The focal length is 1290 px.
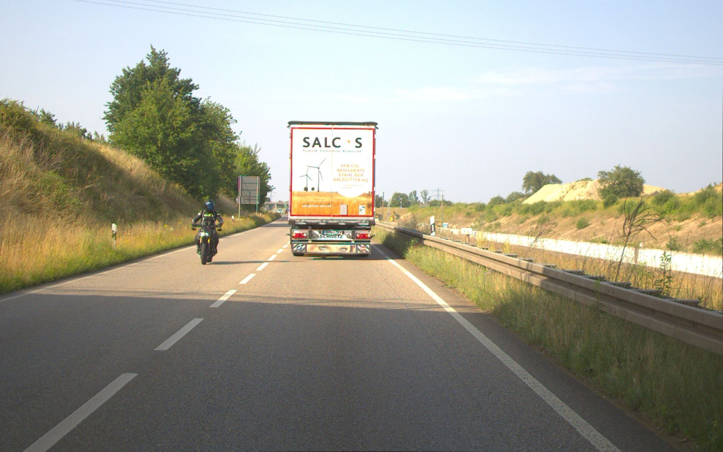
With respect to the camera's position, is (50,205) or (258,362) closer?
(258,362)

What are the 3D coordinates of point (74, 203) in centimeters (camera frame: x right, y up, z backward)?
(-1026, 66, -4650)

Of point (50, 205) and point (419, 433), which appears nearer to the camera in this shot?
point (419, 433)

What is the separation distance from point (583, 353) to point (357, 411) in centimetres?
352

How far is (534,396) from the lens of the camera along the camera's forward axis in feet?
35.2

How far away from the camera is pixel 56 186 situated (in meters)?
46.6

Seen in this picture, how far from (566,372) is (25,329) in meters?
7.36

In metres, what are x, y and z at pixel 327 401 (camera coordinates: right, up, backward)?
(-0.25, -1.43, -10.31)

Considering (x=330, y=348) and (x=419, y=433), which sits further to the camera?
(x=330, y=348)

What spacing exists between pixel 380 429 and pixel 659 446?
6.19ft

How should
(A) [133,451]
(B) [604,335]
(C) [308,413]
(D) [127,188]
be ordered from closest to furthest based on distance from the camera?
(A) [133,451]
(C) [308,413]
(B) [604,335]
(D) [127,188]

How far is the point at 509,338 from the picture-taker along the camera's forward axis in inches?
607

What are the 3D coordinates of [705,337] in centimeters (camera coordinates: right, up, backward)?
(267, -89, -993)

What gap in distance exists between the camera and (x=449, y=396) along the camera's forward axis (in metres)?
10.7

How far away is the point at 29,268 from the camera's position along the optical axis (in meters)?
25.2

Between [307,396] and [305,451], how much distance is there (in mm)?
2438

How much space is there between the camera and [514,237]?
23.6 m

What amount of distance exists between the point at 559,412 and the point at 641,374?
1.21m

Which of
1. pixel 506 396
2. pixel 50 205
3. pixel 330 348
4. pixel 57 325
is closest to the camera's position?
pixel 506 396

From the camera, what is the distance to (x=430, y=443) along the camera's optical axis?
28.2 ft

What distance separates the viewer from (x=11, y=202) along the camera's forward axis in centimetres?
4020

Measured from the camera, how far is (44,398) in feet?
33.8

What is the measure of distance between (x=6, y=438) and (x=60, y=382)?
268 centimetres
